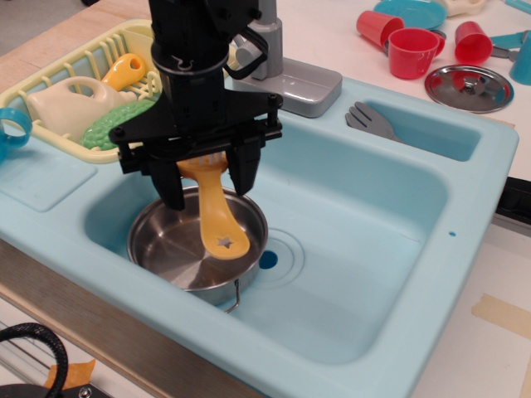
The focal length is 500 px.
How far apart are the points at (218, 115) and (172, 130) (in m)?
0.028
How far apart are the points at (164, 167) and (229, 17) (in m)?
0.097
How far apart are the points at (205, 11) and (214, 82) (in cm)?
4.1
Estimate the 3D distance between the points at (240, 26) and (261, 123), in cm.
7.7
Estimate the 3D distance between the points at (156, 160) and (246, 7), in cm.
9.9
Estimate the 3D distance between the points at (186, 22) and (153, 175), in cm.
9.8
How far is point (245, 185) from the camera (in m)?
0.330
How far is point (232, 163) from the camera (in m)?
0.343
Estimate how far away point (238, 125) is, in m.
0.312
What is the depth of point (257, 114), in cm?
29.5
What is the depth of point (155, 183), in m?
0.302
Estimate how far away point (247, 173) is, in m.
0.321
